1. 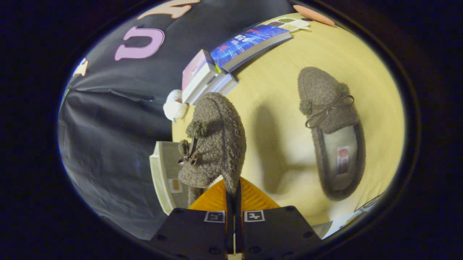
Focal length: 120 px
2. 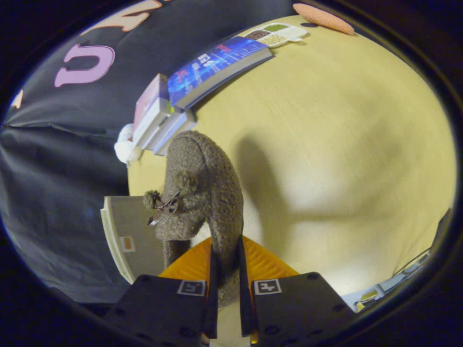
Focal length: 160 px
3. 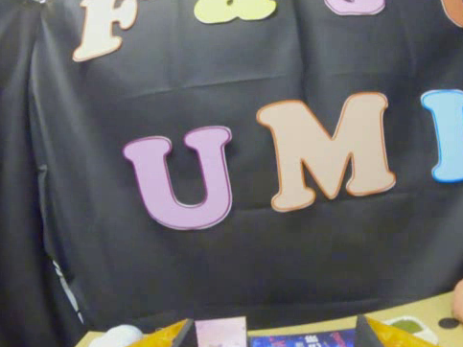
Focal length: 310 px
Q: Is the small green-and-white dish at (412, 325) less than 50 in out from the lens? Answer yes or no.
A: yes
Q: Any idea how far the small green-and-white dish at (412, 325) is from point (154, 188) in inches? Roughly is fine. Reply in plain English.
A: About 31 in apart.
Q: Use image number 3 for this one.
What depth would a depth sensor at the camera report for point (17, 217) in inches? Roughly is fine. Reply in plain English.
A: Somewhere near 30 in.
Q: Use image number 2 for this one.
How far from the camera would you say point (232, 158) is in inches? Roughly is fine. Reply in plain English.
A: I'd say 11 in.
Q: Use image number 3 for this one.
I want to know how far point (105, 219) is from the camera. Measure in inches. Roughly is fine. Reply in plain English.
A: It's 35 in away.
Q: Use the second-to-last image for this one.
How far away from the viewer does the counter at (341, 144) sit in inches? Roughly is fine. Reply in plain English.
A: The counter at (341, 144) sits about 7 in away.
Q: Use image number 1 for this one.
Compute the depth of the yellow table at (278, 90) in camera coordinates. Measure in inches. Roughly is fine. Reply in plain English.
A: Estimated at 10 in.
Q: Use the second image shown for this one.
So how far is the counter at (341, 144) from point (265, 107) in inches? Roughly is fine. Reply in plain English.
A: Looks like 6 in.
